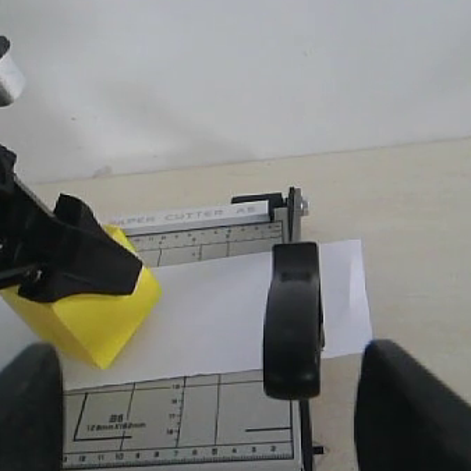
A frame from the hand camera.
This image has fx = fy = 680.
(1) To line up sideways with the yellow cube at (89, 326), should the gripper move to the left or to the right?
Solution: left
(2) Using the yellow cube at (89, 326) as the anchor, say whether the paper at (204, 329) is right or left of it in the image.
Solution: right
